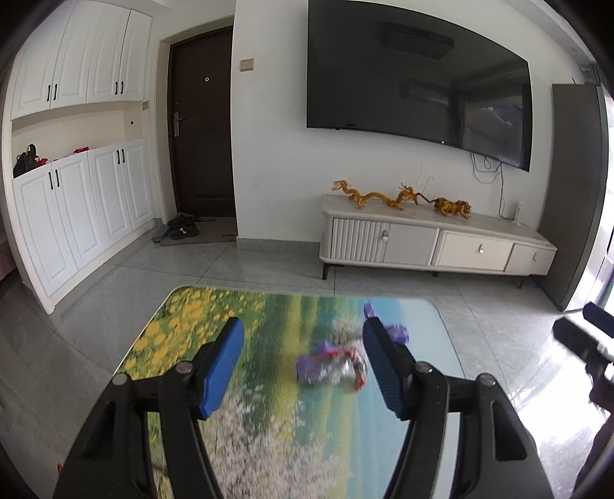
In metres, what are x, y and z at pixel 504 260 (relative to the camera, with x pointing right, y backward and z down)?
(1.276, -1.096, 0.009)

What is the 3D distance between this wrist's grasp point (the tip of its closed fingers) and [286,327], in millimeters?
280

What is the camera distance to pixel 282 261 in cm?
148.7

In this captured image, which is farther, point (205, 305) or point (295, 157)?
point (295, 157)

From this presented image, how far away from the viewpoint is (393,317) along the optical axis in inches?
16.19

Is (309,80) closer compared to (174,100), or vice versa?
(309,80)

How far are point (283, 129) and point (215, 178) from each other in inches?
42.67

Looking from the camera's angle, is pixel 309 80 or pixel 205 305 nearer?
pixel 205 305

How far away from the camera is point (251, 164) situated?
1.343 meters

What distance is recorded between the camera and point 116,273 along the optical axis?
1343 millimetres

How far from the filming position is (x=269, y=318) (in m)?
0.415

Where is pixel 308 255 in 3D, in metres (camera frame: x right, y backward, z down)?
(0.029, -1.552, -0.018)

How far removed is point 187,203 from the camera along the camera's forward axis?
217.8 cm

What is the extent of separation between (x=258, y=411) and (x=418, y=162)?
1.397 m

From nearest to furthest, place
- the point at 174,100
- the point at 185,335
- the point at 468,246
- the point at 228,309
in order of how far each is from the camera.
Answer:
the point at 185,335 < the point at 228,309 < the point at 468,246 < the point at 174,100

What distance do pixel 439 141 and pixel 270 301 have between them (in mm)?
1271

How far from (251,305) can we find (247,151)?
1.161 metres

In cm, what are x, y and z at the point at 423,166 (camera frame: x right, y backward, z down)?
(70.5, -118.3, -54.0)

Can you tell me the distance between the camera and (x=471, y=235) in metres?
1.074

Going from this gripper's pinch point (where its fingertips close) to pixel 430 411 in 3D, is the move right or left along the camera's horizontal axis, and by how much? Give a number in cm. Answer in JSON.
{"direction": "right", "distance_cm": 3.8}

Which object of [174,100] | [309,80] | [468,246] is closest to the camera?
[309,80]

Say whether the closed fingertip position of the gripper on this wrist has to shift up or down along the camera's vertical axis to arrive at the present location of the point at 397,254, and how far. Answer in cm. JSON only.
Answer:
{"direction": "up", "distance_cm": 5.8}

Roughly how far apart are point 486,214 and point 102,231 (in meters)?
2.884

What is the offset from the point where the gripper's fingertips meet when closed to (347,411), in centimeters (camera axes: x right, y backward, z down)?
(5.7, -12.7, 16.5)

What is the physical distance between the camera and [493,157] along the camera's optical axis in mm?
1019

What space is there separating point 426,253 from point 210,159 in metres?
1.945

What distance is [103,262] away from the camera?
138.9cm
